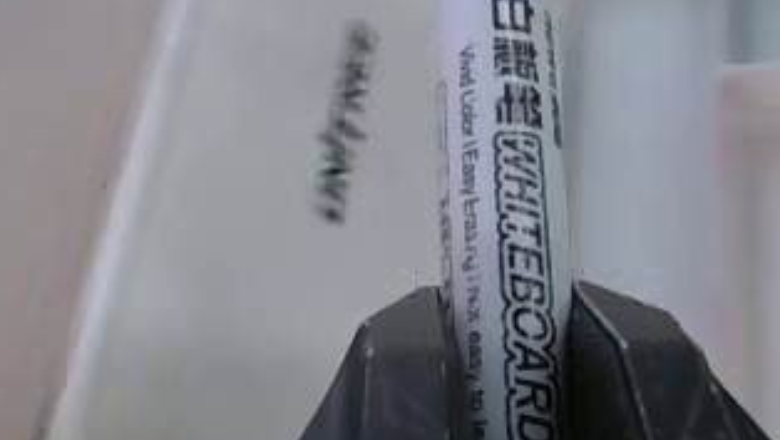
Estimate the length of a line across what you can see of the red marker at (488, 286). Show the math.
Actual span ≈ 1.1 cm
Endpoints: (445, 288), (569, 284)
Span in pixels = sqrt((569 - 445)^2 + (288 - 284)^2) = 124 px
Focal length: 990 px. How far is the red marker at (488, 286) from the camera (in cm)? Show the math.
Distance = focal length * actual span / span in pixels = 990 * 1.1 / 124 = 8.8 cm
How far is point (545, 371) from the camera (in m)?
0.086
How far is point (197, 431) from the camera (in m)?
0.176
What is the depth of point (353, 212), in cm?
21.5
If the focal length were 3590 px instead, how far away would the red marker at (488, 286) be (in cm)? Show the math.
Distance = focal length * actual span / span in pixels = 3590 * 1.1 / 124 = 31.8 cm
